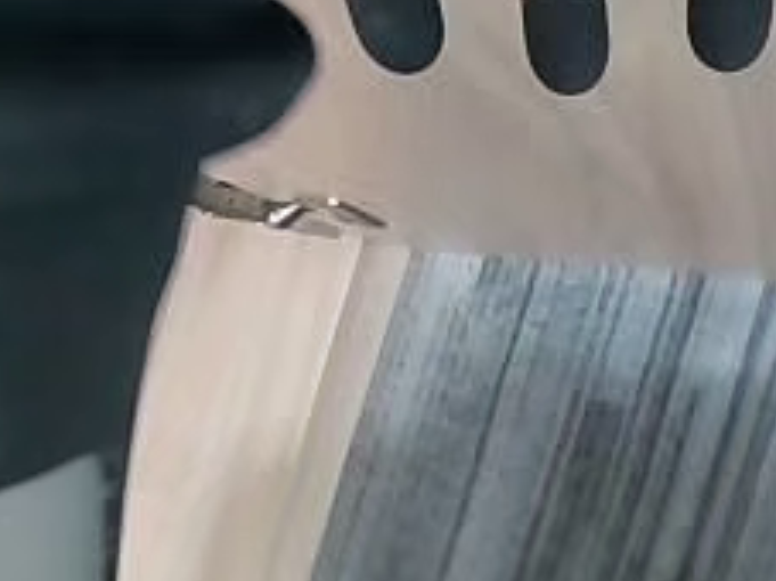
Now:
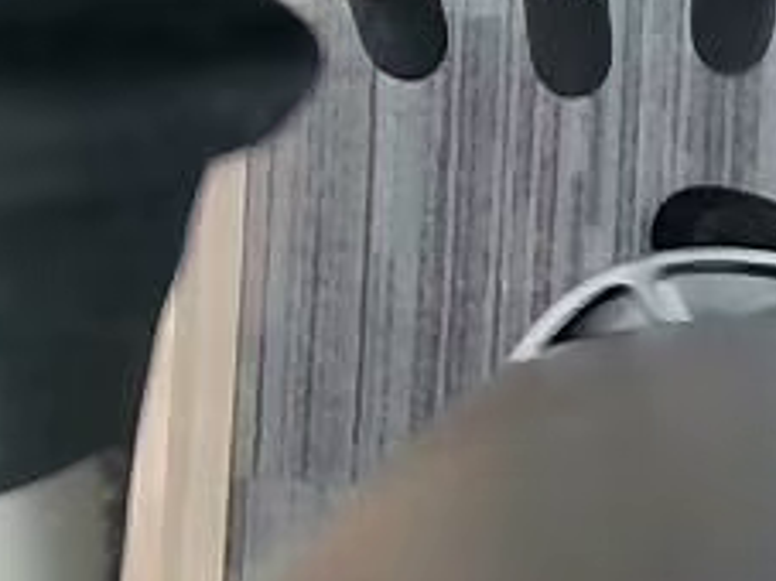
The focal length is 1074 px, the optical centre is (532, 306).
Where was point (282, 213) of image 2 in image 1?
[358, 509]
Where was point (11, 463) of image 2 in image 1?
on the gripper
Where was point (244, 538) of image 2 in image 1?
out of view
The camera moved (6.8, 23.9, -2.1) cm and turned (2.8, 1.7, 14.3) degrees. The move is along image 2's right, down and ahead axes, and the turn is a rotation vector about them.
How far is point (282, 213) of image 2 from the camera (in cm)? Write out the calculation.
In image 1: (358, 509)
Lens distortion: small
With the camera's turn undone = (358, 509) rotated by (-2.8, -1.7, -14.3) degrees = (386, 606)
Shift in y = 606 - 213 = 393 px
Pixels from centre = 606 - 306 = 300 px
Depth = (focal length * move down - pixels from centre * move ahead) / shift = (1074 * 23.9 - 300 * (-2.1)) / 393 = (25668.6 - (-630)) / 393 = 26298.6 / 393 = 66.9 cm
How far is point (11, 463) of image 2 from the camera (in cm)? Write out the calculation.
In image 1: it moves with the camera, so can't triangulate
Estimated depth: about 6.1 cm
